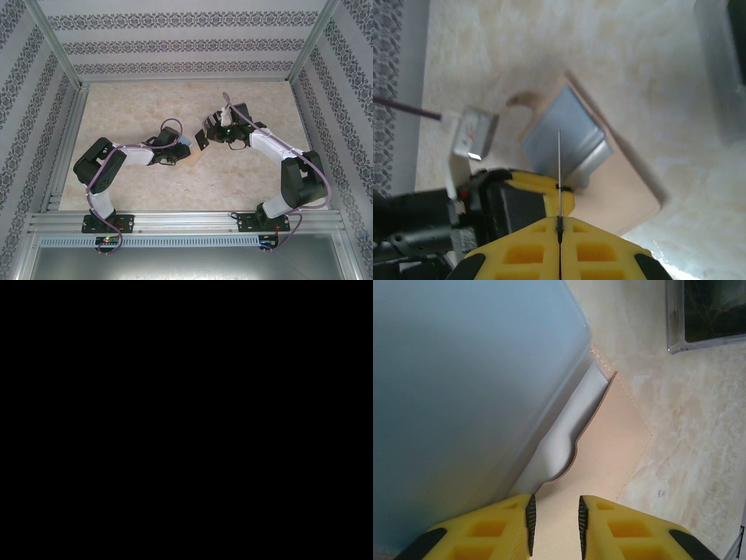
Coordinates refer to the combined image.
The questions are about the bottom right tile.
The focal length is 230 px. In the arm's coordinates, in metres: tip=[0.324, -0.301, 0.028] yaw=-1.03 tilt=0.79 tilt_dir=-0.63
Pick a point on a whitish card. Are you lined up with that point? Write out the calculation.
Whitish card: pixel (565, 431)
Spot straight below the gripper: (539, 495)
Gap right in the image ≈ 0.015 m
Gap up in the image ≈ 0.027 m
Image right, in the arm's axes = (cos(yaw), sin(yaw)) = (cos(-1.03), sin(-1.03)) = (0.515, -0.857)
Image up, in the arm's axes = (-sin(yaw), cos(yaw)) = (0.857, 0.515)
Move = gap right × image right + gap up × image up = 0.015 × (0.515, -0.857) + 0.027 × (0.857, 0.515) = (0.031, 0.001) m
Target = tip + move = (0.324, -0.301) + (0.031, 0.001) = (0.355, -0.300) m
Distance to move = √(0.031² + 0.001²) = 0.031 m
Lined up (within 0.02 m)? 0.031 ≥ 0.02, so no
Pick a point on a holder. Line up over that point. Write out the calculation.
Holder: pixel (606, 455)
Spot straight below the gripper: (539, 495)
Gap right in the image ≈ 0.047 m
Gap up in the image ≈ 0.009 m
Image right, in the arm's axes = (cos(yaw), sin(yaw)) = (cos(-1.03), sin(-1.03)) = (0.515, -0.857)
Image up, in the arm's axes = (-sin(yaw), cos(yaw)) = (0.857, 0.515)
Move = gap right × image right + gap up × image up = 0.047 × (0.515, -0.857) + 0.009 × (0.857, 0.515) = (0.032, -0.036) m
Target = tip + move = (0.324, -0.301) + (0.032, -0.036) = (0.356, -0.337) m
Distance to move = √(0.032² + (-0.036)²) = 0.048 m
Already lined up (within 0.02 m)? 0.048 ≥ 0.02, so no
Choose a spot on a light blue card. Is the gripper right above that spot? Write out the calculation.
Light blue card: pixel (460, 397)
Spot straight below the gripper: (539, 495)
Gap right in the image ≈ -0.032 m
Gap up in the image ≈ 0.045 m
Image right, in the arm's axes = (cos(yaw), sin(yaw)) = (cos(-1.03), sin(-1.03)) = (0.515, -0.857)
Image up, in the arm's axes = (-sin(yaw), cos(yaw)) = (0.857, 0.515)
Move = gap right × image right + gap up × image up = -0.032 × (0.515, -0.857) + 0.045 × (0.857, 0.515) = (0.022, 0.051) m
Target = tip + move = (0.324, -0.301) + (0.022, 0.051) = (0.346, -0.250) m
Distance to move = √(0.022² + 0.051²) = 0.056 m
Lined up (within 0.02 m)? 0.056 ≥ 0.02, so no
